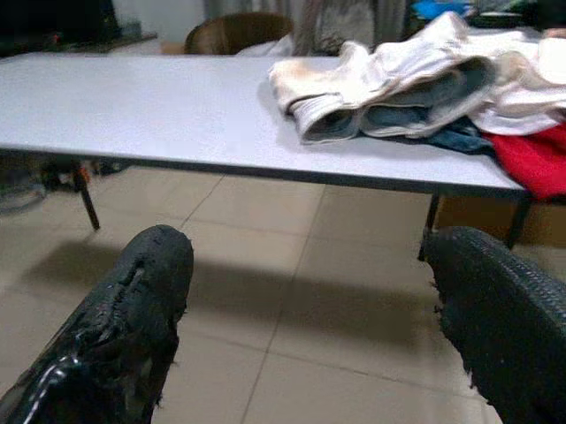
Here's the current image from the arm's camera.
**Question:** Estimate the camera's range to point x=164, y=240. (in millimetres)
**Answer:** 87

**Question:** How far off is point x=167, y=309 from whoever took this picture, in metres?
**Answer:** 0.080

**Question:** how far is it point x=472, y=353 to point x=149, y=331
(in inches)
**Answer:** 2.8

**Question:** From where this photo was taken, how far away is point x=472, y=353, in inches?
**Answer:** 3.2

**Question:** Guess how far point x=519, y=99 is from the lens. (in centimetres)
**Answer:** 39.8

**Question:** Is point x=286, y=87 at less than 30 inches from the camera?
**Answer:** yes

